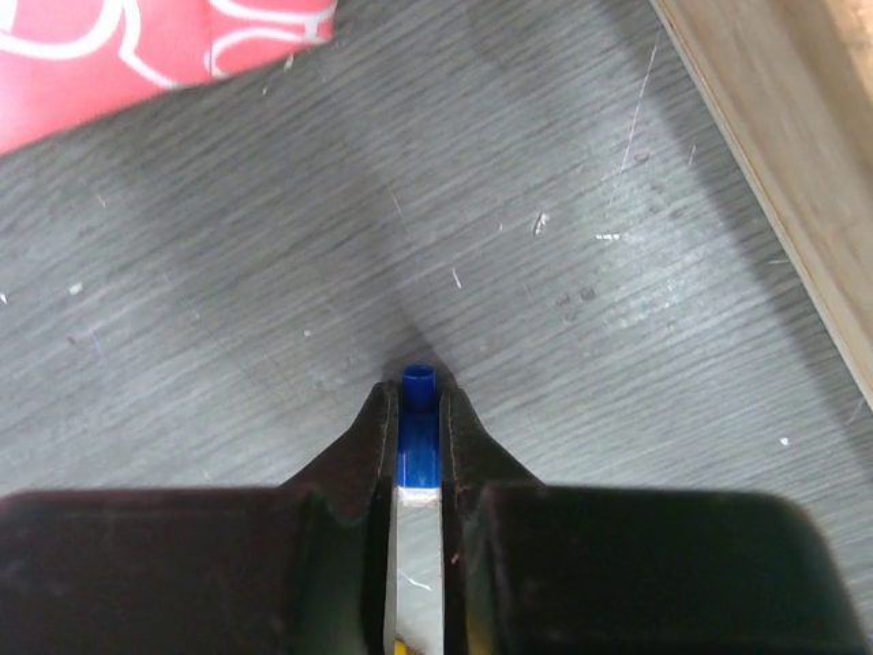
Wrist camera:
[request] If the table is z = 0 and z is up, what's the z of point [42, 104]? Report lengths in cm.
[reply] about 3.6 centimetres
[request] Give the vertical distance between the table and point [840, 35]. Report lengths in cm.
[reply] about 4.6 centimetres
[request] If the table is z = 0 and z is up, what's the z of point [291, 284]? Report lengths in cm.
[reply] about 0.0 centimetres
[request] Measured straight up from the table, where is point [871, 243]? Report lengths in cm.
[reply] about 3.1 centimetres
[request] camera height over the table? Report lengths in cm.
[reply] about 13.7 centimetres
